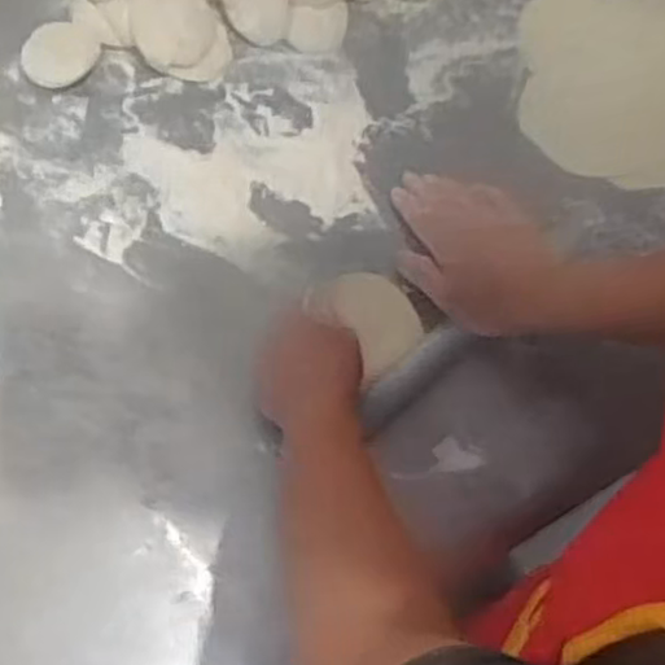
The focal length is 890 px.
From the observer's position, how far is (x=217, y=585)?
0.59m

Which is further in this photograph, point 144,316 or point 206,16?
point 206,16

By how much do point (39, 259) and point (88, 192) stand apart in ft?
0.21

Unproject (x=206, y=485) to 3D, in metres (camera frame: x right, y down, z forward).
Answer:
(-0.086, 0.105, 0.607)

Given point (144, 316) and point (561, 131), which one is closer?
point (144, 316)

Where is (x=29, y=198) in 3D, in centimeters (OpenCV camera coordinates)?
(-23.4, -10.3, 68.4)

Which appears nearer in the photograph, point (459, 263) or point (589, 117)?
point (459, 263)

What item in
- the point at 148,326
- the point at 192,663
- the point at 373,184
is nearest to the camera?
the point at 192,663

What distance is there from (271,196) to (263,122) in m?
0.07

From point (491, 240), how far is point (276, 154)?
188 mm

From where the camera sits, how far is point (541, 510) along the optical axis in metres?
0.65

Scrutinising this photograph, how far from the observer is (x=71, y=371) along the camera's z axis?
0.64 metres

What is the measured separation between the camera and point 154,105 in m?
0.73

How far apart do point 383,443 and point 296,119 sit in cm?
28.4

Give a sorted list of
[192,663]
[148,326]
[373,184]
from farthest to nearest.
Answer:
[373,184] > [148,326] > [192,663]

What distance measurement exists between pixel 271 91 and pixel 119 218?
17.1cm

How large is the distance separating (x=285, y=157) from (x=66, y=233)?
0.606 ft

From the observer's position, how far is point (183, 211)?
0.69 meters

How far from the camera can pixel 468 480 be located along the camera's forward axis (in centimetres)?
64.3

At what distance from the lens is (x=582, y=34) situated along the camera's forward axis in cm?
80.5

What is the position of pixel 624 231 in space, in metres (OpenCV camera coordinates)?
(0.230, -0.079, 0.723)

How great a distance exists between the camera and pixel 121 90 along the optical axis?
2.399 feet

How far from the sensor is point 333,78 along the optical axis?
76.0 cm
